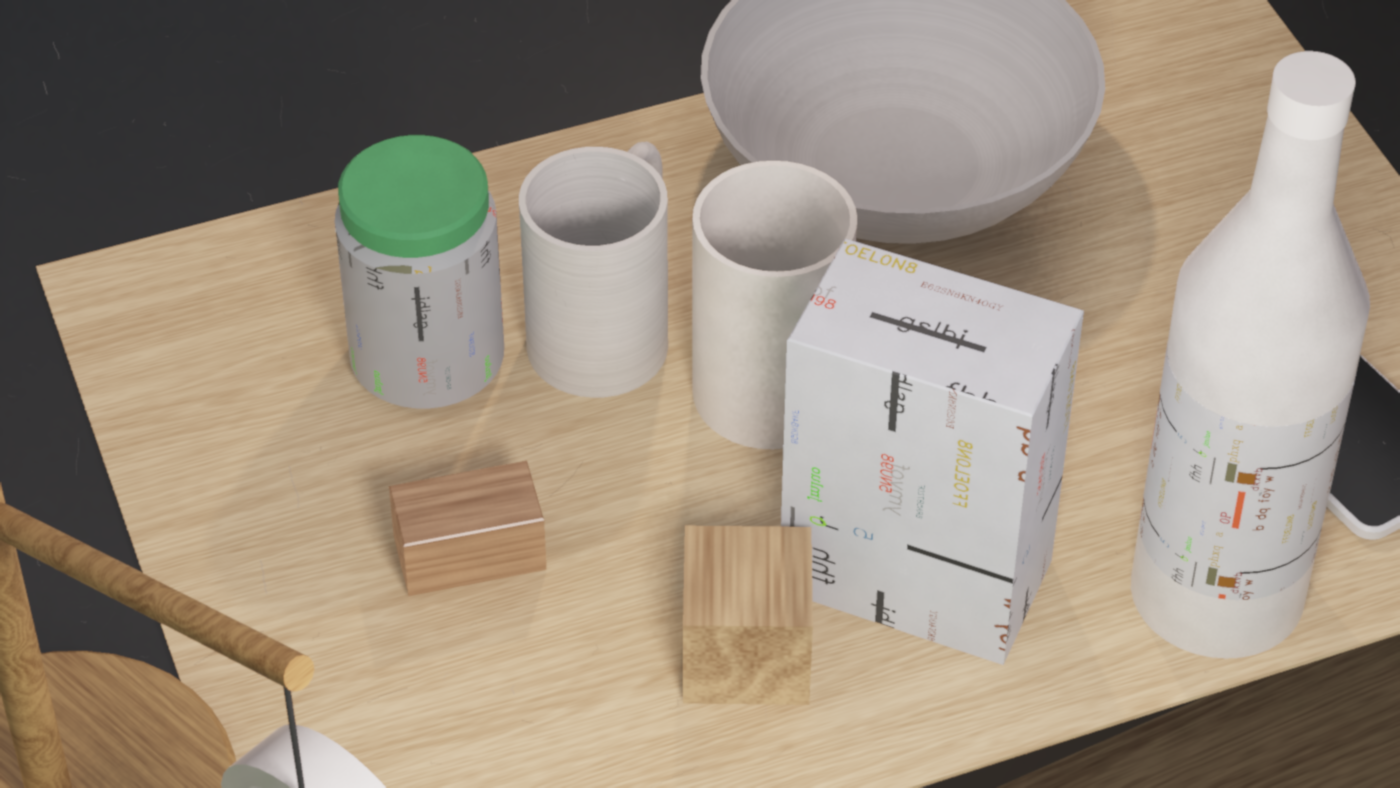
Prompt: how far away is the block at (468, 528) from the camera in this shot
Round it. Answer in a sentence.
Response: In this image, the depth of the block at (468, 528) is roughly 1.4 meters.

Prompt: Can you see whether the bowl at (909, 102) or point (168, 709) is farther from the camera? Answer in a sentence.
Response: Looking at the bowl at (909, 102) and point (168, 709), the one further back is the bowl at (909, 102).

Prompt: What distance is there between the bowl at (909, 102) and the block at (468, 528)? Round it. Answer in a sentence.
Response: The direct distance between the bowl at (909, 102) and the block at (468, 528) works out to 0.4 meters.

